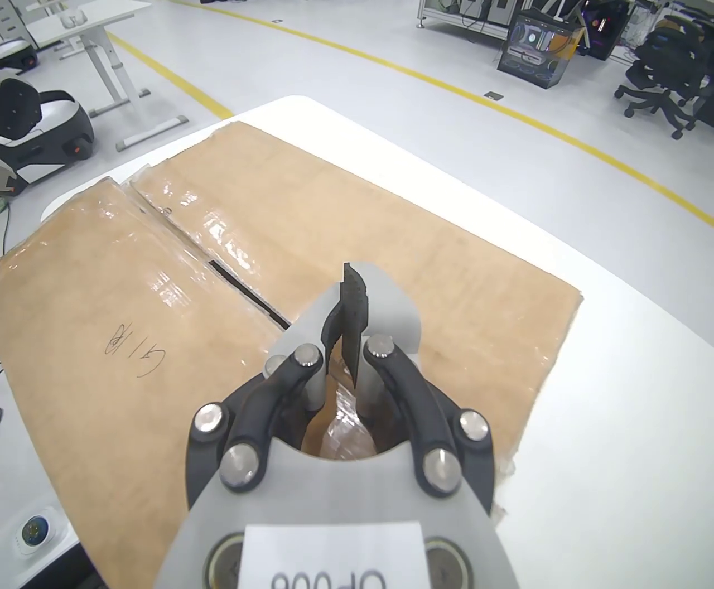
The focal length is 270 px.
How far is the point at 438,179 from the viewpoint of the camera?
1.484 feet

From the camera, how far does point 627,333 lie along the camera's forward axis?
0.29m

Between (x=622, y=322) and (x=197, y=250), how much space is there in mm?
456

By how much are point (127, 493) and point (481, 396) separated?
6.15 inches

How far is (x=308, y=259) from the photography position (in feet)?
0.53

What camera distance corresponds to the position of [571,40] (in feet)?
5.57

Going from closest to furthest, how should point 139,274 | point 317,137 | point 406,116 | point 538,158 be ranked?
point 139,274 → point 317,137 → point 538,158 → point 406,116

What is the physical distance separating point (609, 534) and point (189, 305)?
386 mm

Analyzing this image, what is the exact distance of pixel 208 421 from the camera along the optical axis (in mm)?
68

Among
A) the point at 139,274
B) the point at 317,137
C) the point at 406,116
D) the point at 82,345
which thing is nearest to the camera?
the point at 82,345

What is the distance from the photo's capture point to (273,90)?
191.6 cm

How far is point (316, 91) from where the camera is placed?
6.250 ft

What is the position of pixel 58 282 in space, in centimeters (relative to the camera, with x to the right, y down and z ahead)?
(-18.1, -0.3, 15.9)

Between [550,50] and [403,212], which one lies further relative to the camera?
[550,50]

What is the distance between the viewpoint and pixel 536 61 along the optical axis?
74.39 inches

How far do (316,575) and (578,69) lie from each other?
360.8cm

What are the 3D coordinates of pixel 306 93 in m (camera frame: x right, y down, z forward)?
(-0.293, -1.392, 1.882)

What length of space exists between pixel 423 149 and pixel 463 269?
1613mm

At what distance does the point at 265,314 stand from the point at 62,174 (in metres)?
2.16

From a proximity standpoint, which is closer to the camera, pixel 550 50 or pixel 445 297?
pixel 445 297

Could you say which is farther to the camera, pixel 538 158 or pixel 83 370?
pixel 538 158

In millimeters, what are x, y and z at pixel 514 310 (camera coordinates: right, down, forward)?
(88, 12, 138)

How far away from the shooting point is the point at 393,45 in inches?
93.01
